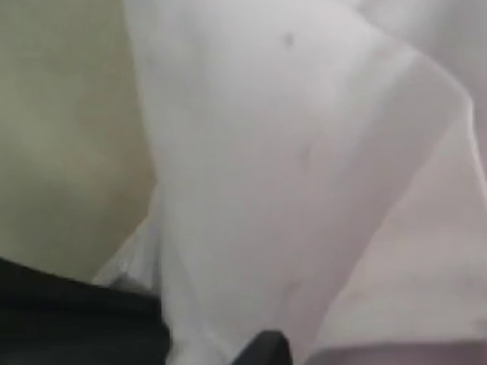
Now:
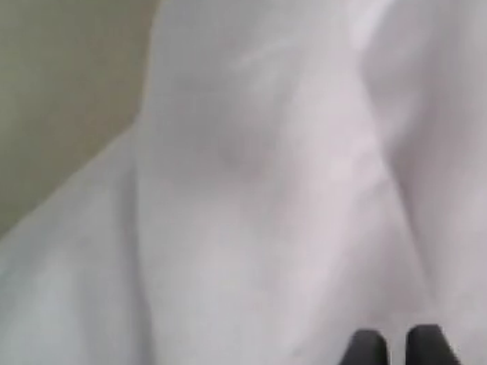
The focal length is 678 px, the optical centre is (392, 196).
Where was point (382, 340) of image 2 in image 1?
on the gripper
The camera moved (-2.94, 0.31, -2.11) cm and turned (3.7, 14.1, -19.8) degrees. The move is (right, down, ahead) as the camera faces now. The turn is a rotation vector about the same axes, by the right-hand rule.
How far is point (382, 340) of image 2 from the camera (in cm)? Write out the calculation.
Match in image 1: it moves with the camera, so can't triangulate
Depth ≈ 11.2 cm
